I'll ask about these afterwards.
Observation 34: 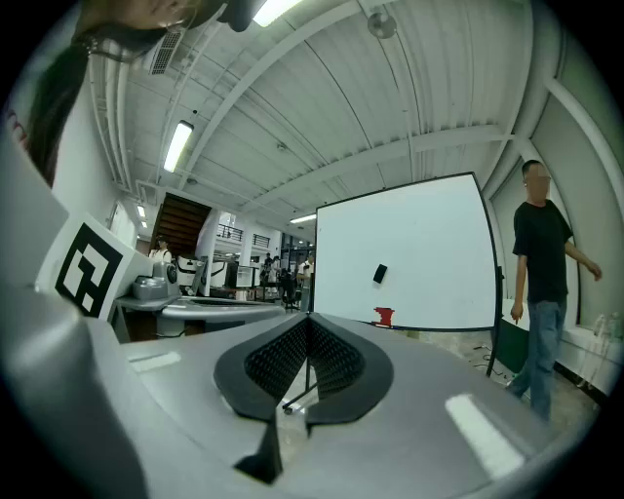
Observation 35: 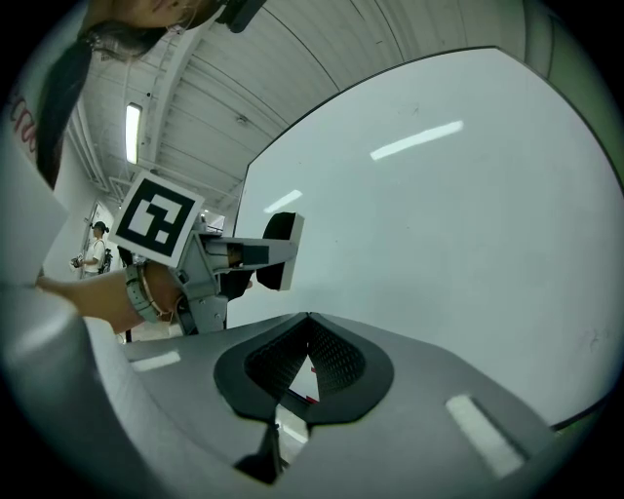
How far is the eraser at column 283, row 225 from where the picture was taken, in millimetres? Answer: 204 mm
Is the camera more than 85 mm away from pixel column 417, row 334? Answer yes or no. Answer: yes
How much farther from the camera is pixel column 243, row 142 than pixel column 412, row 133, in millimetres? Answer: 1260 mm
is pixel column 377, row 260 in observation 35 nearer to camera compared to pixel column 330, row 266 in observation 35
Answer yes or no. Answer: yes
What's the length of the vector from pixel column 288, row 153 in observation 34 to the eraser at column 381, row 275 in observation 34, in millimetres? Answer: 1829 mm
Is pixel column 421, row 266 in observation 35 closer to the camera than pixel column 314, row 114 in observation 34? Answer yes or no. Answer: yes
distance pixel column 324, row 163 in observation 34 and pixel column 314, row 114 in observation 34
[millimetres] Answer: 728 mm
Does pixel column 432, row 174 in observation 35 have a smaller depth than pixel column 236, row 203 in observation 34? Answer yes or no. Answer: yes
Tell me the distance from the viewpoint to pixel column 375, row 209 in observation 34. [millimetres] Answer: 791 mm
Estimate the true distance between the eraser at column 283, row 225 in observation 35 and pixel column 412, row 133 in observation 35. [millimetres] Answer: 276 mm
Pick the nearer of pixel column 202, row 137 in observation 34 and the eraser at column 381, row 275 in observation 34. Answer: the eraser at column 381, row 275 in observation 34
